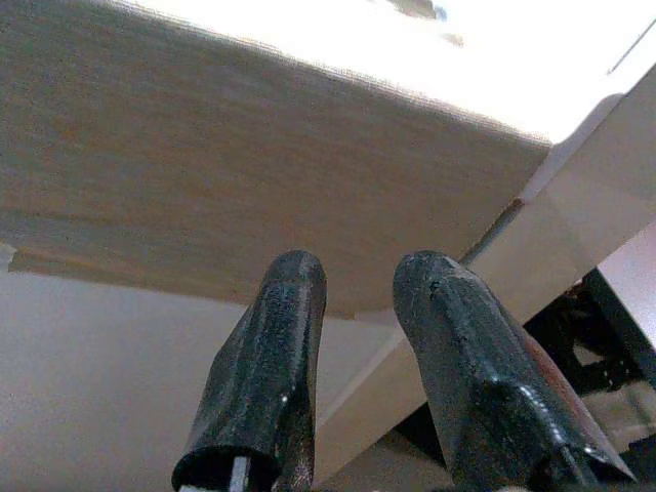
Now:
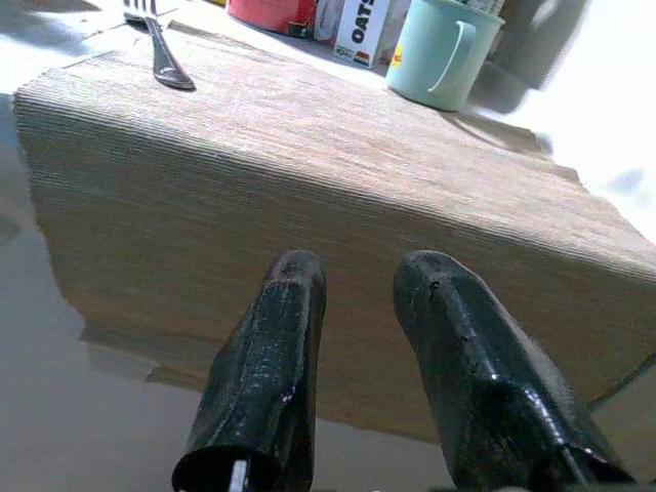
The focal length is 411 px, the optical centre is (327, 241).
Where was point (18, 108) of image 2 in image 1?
out of view
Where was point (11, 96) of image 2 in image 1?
out of view
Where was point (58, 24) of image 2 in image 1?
out of view
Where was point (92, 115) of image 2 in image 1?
out of view
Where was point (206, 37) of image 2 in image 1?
out of view
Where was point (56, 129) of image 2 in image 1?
out of view
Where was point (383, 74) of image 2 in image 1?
out of view
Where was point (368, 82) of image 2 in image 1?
out of view
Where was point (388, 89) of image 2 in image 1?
out of view
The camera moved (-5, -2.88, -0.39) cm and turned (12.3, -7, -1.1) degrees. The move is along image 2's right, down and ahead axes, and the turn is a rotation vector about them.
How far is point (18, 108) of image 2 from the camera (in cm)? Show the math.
In image 1: out of view, so can't triangulate
Depth by eye ≈ 17.0 cm
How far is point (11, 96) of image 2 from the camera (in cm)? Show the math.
In image 1: out of view, so can't triangulate
Depth by eye ≈ 17.0 cm
